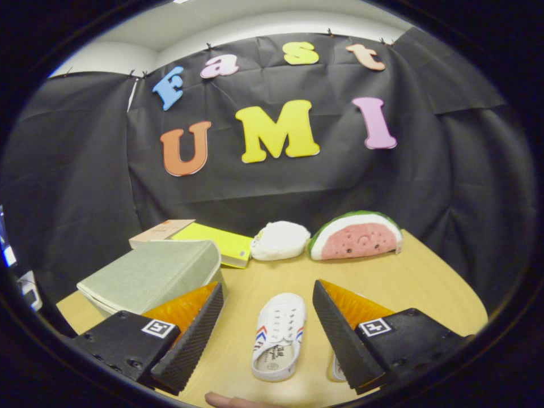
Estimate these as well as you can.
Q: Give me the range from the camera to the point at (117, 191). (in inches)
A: 30.3 in
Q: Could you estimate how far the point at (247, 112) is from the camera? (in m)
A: 0.752 m
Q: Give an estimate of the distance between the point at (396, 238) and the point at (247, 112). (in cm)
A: 85.4 cm
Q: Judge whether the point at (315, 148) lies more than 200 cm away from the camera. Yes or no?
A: No
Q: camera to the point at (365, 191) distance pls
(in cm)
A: 76.5 cm
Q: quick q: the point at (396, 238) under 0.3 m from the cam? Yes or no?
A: No
